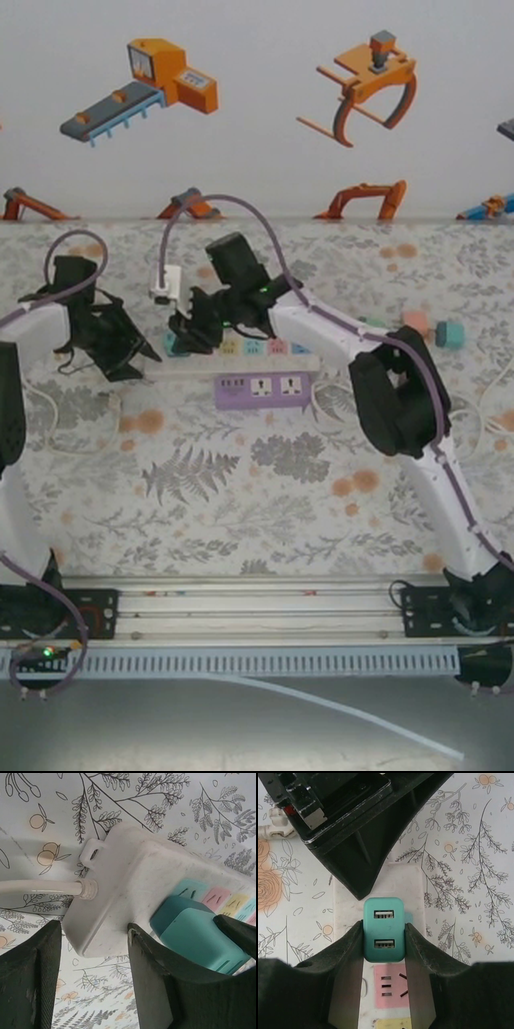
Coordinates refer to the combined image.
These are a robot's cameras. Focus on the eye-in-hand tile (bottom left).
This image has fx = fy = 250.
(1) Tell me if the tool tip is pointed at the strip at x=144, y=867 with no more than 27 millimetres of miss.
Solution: no
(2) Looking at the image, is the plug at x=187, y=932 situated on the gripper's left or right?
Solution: right
